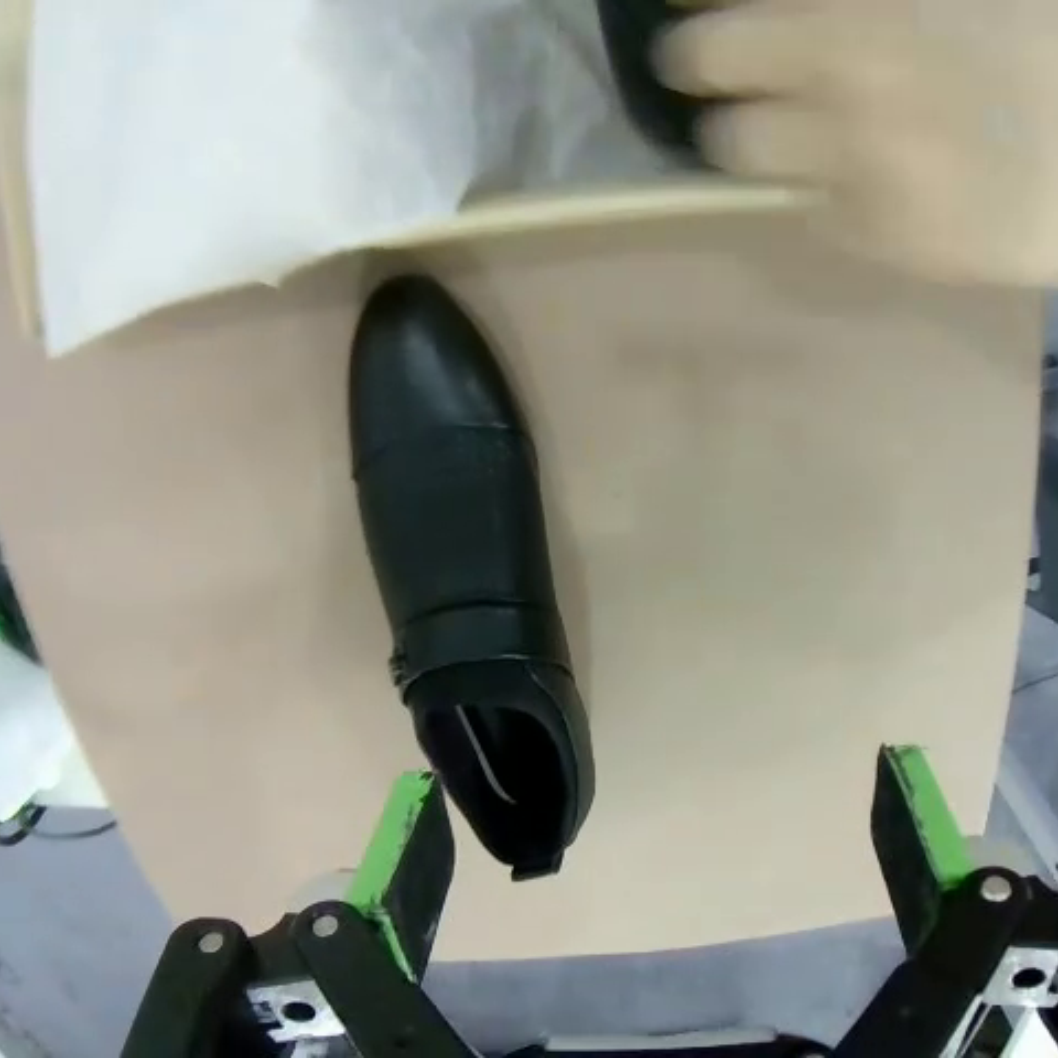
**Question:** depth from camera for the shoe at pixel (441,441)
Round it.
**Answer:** Looking through the camera, the shoe at pixel (441,441) is about 13 in away.

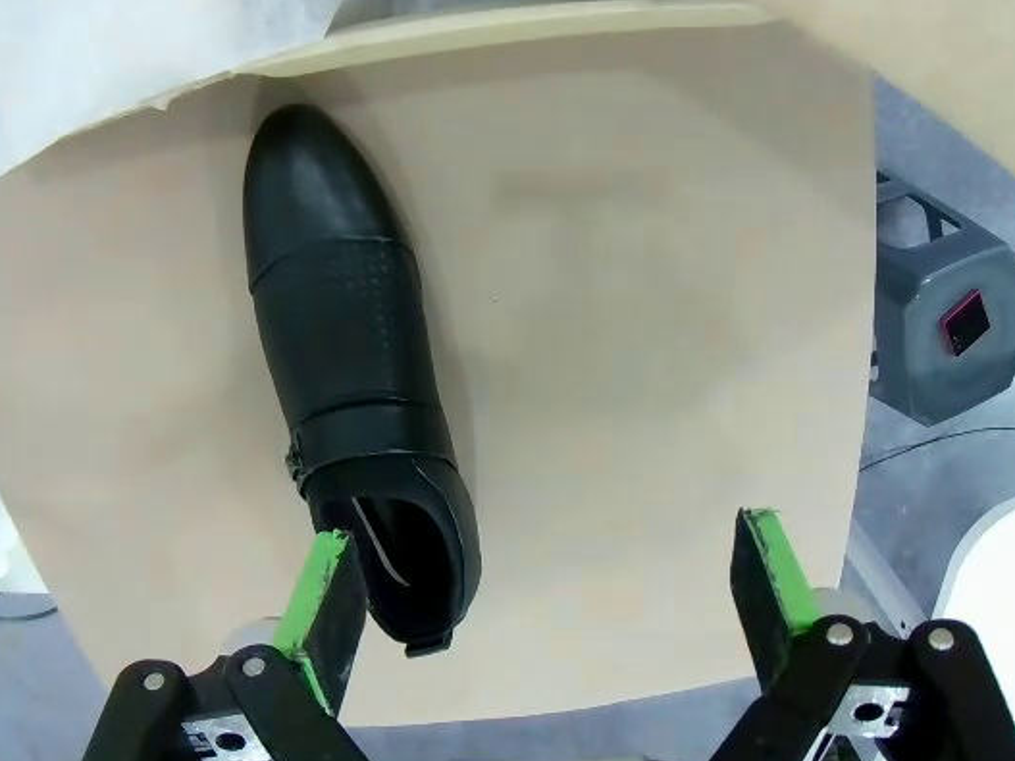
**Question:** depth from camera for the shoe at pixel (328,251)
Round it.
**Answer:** Looking through the camera, the shoe at pixel (328,251) is about 12 in away.

